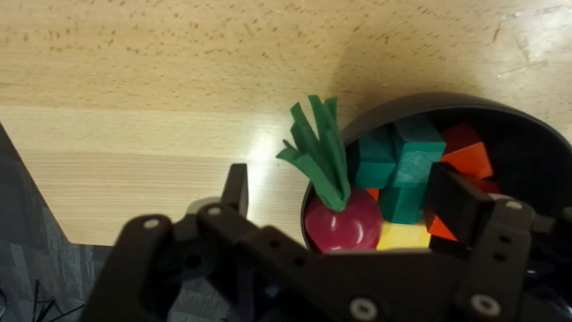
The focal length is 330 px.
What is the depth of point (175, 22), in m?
0.227
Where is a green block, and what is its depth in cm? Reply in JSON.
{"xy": [376, 167], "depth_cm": 20.7}
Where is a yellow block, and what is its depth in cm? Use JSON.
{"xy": [402, 236], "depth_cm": 23.6}
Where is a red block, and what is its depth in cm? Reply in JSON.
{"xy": [465, 154], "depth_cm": 20.4}
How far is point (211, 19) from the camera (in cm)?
22.3
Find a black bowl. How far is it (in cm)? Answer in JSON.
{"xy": [529, 149], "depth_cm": 19.9}
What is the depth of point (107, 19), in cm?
23.2
